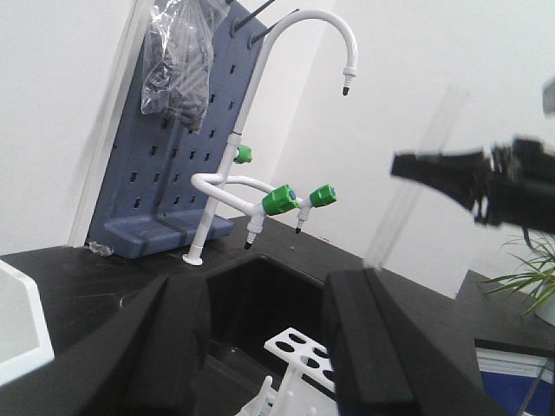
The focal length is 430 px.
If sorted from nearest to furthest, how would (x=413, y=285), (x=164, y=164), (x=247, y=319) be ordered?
1. (x=164, y=164)
2. (x=247, y=319)
3. (x=413, y=285)

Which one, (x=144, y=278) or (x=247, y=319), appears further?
(x=247, y=319)

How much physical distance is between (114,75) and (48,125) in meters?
0.139

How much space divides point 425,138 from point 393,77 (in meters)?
0.218

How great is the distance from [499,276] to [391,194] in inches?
20.86

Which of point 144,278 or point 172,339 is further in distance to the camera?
point 144,278

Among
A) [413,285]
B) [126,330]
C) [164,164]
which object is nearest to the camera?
[126,330]

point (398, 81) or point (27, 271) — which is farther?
point (398, 81)

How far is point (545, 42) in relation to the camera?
47.89 inches

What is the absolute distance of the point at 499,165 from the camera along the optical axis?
34.9cm

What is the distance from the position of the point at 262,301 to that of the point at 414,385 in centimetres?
101.8

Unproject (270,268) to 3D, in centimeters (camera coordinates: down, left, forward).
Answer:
(19.2, -0.7, 106.3)

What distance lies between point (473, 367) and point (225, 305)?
0.532 meters

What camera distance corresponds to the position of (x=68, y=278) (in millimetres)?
651

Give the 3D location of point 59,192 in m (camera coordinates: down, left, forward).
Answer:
(0.002, 0.343, 0.705)

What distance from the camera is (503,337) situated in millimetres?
1134

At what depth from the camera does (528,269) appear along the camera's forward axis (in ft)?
4.913

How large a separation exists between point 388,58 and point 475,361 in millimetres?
901

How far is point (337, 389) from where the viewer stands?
101 millimetres

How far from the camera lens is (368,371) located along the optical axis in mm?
84

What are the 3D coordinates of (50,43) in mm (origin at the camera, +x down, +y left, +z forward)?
(-205, 301, 594)

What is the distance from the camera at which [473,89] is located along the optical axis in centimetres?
127.9

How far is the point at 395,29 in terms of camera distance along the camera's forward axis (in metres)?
1.345
